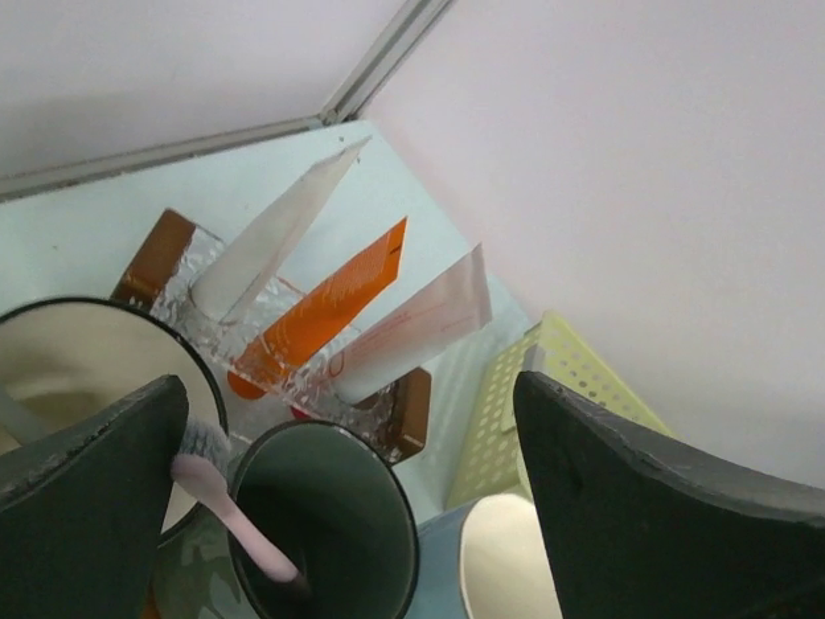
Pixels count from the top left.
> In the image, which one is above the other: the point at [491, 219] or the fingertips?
the point at [491, 219]
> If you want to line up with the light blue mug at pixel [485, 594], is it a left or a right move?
right
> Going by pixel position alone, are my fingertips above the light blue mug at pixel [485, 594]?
yes
